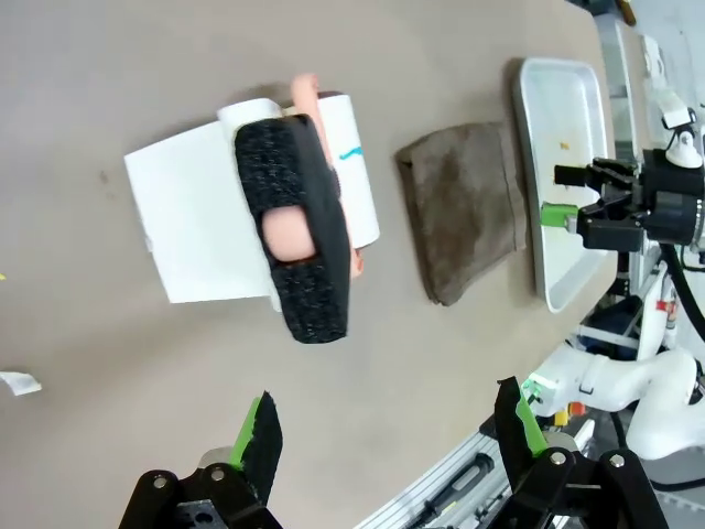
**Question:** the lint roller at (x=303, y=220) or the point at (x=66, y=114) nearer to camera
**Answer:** The lint roller at (x=303, y=220).

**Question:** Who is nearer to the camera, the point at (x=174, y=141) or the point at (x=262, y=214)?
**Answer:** The point at (x=262, y=214).

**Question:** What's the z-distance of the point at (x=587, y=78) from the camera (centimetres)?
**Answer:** Around 55.4 cm.

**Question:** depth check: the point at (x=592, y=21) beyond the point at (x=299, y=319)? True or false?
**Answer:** True.

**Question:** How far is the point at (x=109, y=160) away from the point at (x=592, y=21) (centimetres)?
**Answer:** Around 85.9 cm.

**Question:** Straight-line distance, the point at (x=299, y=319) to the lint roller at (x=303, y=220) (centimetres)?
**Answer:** Around 3.5 cm.

